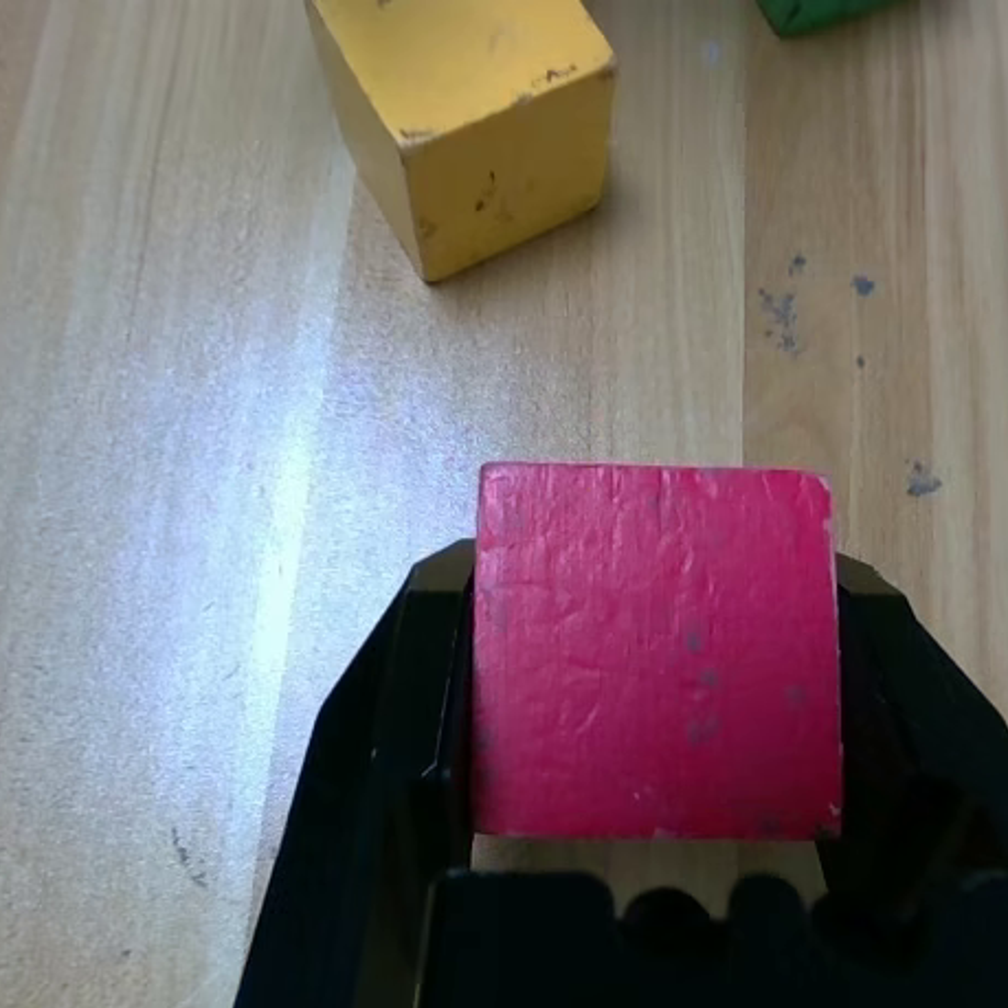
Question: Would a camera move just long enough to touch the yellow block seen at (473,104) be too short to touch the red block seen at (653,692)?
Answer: no

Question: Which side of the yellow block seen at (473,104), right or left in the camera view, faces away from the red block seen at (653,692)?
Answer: left

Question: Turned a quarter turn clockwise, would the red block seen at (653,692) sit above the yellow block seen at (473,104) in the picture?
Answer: no

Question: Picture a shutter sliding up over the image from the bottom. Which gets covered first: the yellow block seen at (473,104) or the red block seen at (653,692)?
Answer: the red block

